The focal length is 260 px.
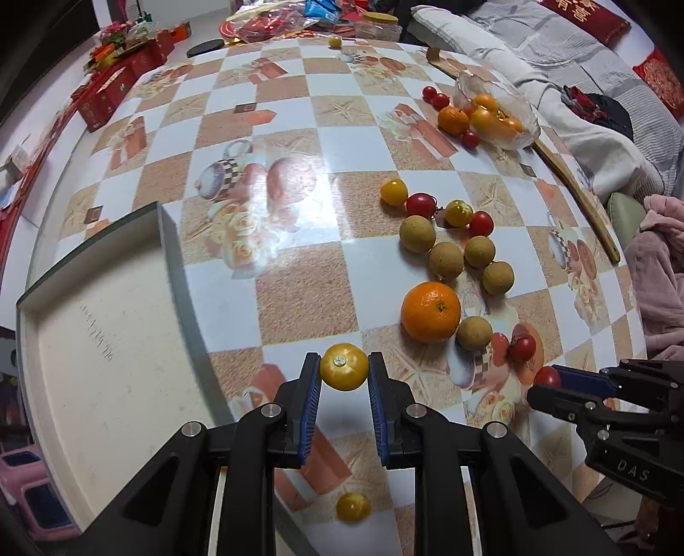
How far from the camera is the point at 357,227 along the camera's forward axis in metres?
0.195

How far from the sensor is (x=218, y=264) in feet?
0.577

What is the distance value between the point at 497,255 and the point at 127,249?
12.54 inches

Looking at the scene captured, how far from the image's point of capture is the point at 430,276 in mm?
190

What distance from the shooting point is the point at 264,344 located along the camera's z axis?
164 millimetres

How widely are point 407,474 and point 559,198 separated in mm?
362

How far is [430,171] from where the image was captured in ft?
0.731

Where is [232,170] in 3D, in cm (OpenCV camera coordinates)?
(-10.0, -10.8, 20.2)

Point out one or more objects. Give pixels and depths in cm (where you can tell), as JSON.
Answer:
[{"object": "white box", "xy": [107, 341]}, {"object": "yellow tomato", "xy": [344, 367], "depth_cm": 10.9}]

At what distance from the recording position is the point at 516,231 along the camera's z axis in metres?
0.215

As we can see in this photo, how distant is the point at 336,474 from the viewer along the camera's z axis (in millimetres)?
143

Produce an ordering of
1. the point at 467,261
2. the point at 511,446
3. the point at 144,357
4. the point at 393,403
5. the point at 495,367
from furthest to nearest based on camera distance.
the point at 467,261, the point at 495,367, the point at 144,357, the point at 393,403, the point at 511,446

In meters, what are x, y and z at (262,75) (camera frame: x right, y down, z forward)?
(-0.113, -0.297, 0.258)

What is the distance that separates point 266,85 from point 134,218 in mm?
239

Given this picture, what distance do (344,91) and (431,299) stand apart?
0.274 m

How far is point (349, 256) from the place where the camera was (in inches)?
7.39

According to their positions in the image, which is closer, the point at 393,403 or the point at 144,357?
the point at 393,403

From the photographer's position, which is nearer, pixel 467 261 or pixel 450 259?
pixel 450 259
